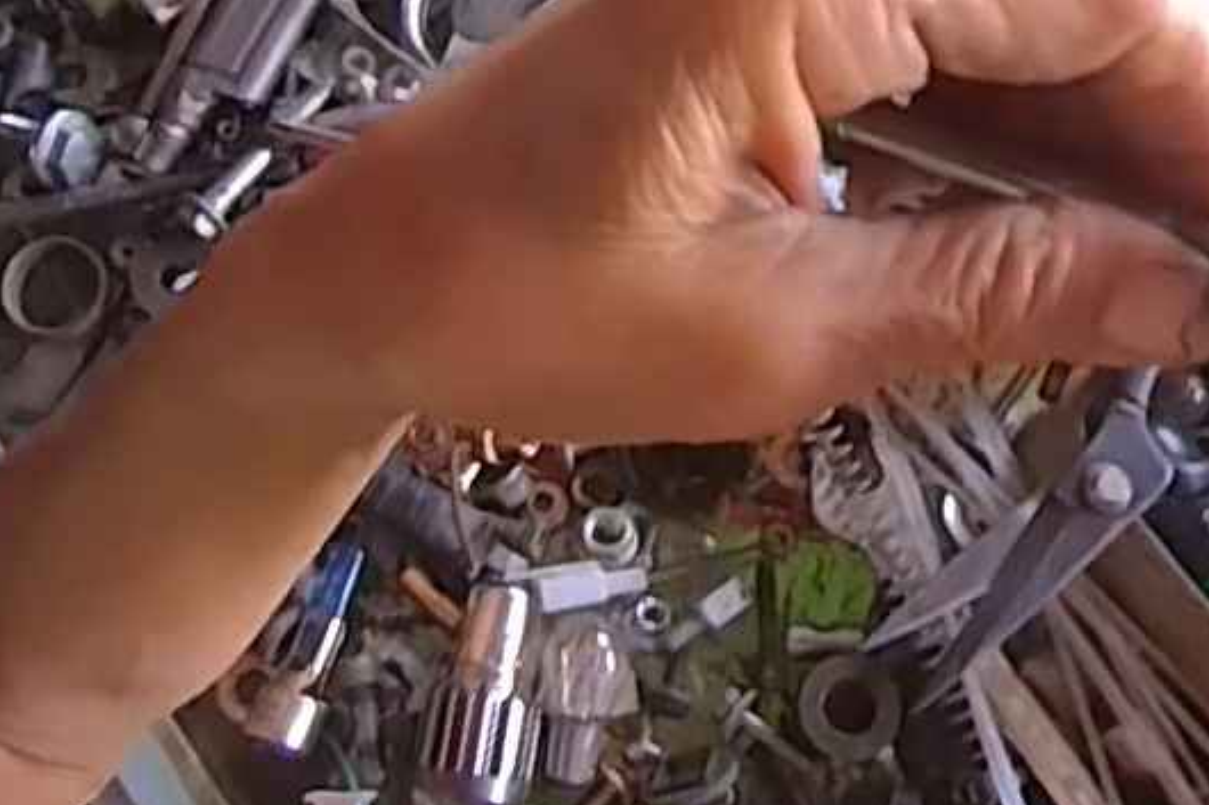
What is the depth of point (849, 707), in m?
0.371
